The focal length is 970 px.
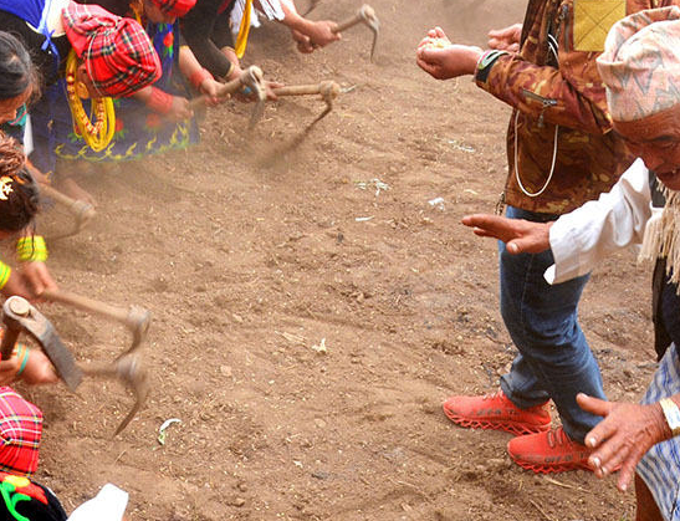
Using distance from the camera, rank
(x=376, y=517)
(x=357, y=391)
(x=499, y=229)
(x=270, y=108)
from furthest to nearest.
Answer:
(x=270, y=108)
(x=357, y=391)
(x=376, y=517)
(x=499, y=229)

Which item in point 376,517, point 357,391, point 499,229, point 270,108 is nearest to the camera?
point 499,229

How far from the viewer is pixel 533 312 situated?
2.67 meters

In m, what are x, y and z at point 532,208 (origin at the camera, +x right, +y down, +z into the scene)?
(0.51, -0.14, 2.59)

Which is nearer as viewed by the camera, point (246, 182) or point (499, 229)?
point (499, 229)

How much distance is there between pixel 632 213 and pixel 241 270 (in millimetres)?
2107

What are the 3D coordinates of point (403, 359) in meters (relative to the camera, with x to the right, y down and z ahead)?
(0.23, 0.35, 3.56)

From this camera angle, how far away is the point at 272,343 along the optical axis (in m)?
3.54

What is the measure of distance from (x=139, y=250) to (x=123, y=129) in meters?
0.62

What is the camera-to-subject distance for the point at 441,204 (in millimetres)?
4618

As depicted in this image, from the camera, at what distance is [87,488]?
2.75m

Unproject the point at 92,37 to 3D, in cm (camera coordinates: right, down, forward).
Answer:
(-89, -80, 342)

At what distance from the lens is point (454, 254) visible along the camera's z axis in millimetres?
4243

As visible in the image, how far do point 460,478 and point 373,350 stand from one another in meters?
0.72

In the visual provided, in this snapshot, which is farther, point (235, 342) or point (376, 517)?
point (235, 342)

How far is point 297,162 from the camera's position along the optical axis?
484 centimetres

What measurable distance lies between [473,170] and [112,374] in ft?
9.17

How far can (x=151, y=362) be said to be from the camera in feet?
10.8

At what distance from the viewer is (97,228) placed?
4.00 metres

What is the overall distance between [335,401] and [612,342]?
1.19 metres

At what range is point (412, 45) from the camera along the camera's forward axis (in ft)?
21.2

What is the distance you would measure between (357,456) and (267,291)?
0.98 metres

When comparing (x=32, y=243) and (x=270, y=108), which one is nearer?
(x=32, y=243)
